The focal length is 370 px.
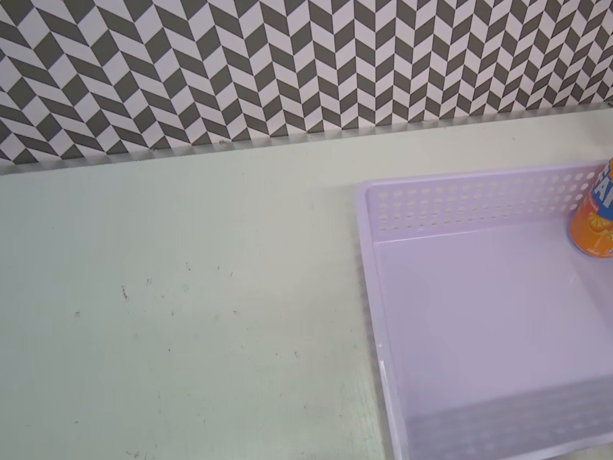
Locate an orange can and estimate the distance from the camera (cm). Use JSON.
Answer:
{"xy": [603, 215], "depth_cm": 33.4}

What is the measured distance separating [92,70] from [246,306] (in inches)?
12.02

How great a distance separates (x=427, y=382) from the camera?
32.3 cm

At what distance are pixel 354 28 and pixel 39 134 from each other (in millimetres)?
400

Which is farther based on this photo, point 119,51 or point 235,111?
point 235,111

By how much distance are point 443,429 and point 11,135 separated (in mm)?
585

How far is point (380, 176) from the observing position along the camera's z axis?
484mm

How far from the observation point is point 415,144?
20.28 inches

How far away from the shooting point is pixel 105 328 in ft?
1.358

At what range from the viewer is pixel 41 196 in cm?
53.2

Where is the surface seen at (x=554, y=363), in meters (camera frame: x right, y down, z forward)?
(0.242, 0.123, 0.313)

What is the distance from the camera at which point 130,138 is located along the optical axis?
56.6cm

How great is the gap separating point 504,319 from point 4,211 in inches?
22.56

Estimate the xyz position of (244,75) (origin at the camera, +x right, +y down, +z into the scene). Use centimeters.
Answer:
(-6.6, -17.4, 50.7)

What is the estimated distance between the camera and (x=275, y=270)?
16.68 inches

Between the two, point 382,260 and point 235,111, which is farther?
point 235,111

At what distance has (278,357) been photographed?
0.363 metres

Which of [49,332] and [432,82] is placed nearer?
[49,332]
